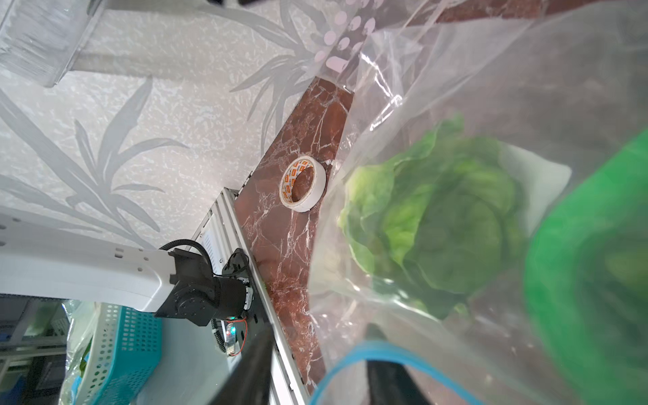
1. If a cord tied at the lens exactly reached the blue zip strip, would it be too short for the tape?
yes
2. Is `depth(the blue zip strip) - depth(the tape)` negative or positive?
negative
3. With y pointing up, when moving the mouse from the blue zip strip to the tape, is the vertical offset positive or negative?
positive
